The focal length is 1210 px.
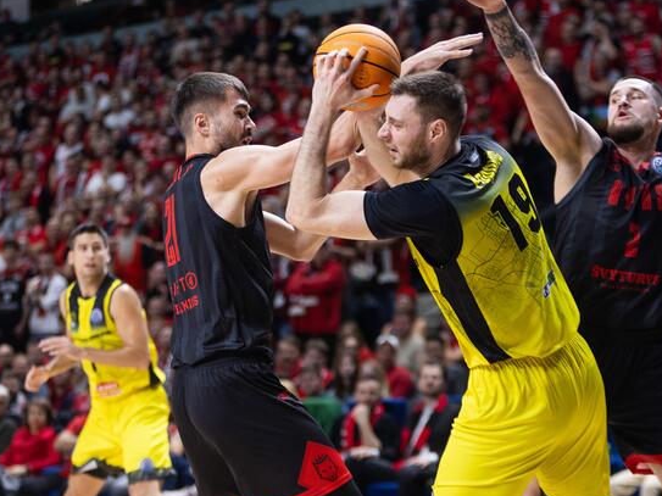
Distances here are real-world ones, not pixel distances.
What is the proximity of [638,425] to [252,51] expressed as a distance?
13616 millimetres

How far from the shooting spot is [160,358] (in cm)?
1177

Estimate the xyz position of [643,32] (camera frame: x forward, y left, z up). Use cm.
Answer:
(1316, -338, 234)

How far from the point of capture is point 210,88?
475cm

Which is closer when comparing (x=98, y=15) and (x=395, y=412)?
(x=395, y=412)

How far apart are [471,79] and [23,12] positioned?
14.6 m

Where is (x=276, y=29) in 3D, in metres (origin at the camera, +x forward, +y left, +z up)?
(17.92, 0.81, 3.22)

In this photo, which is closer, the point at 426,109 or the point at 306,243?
the point at 426,109

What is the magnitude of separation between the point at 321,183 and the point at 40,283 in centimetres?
1033

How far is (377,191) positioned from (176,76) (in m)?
14.3

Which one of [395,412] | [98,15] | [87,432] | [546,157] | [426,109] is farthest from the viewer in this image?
[98,15]

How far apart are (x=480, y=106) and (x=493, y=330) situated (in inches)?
372

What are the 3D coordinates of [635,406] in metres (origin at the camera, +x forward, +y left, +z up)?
(4.73, -1.19, -0.62)

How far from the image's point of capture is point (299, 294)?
11.9 meters

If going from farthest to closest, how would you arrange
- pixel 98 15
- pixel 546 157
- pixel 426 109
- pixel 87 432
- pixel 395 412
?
pixel 98 15
pixel 546 157
pixel 395 412
pixel 87 432
pixel 426 109

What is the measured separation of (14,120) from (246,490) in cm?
1609

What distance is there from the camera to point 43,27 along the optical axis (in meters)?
23.3

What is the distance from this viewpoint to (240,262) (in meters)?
4.59

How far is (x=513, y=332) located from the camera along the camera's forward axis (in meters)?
3.97

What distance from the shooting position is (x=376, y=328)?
12.0 metres

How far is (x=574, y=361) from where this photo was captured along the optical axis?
13.4ft

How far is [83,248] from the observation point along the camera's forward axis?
7.19 metres

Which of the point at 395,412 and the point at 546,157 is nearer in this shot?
the point at 395,412
